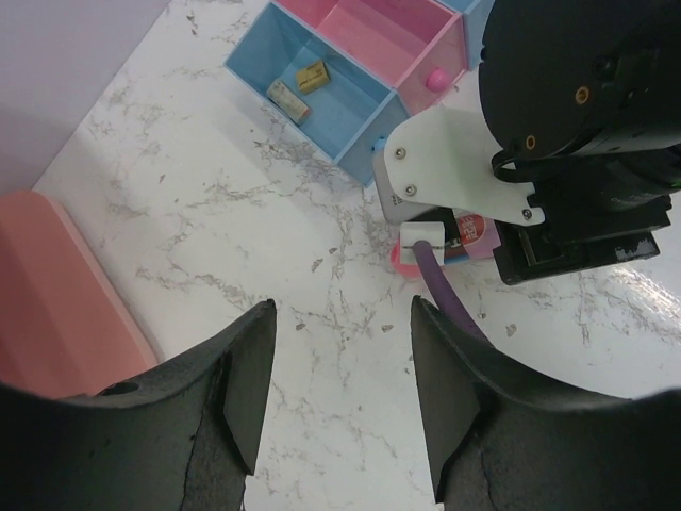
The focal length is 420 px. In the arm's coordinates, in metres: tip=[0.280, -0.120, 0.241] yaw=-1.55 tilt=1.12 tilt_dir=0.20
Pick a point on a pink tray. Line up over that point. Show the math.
Pink tray: at (71, 341)
Spot straight below the gripper: (438, 328)
Offset right in the image ≈ -0.396 m
Offset up in the image ≈ -0.009 m
Image right, in the arm's axes = (cos(yaw), sin(yaw)) = (cos(-1.55), sin(-1.55)) = (0.021, -1.000)
Image up, in the arm's axes = (-sin(yaw), cos(yaw)) = (1.000, 0.021)
Move = offset right × image right + offset up × image up = -0.396 × (0.021, -1.000) + (-0.009) × (1.000, 0.021) = (-0.017, 0.396) m
New position = tip + move = (0.280, -0.120) + (-0.017, 0.396) = (0.263, 0.276) m
Length of the move = √((-0.017)² + 0.396²) = 0.396 m
Lined up before the move (within 0.02 m)? 0.396 ≥ 0.02, so no
